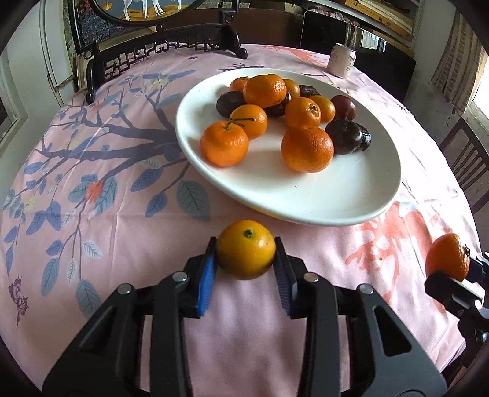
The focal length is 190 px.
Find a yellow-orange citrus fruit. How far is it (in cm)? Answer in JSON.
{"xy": [246, 249], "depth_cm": 9.4}
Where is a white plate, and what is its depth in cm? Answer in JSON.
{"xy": [309, 202], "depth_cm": 14.9}
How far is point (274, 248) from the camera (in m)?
0.104
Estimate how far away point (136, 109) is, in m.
0.227
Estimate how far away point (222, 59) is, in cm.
34.9
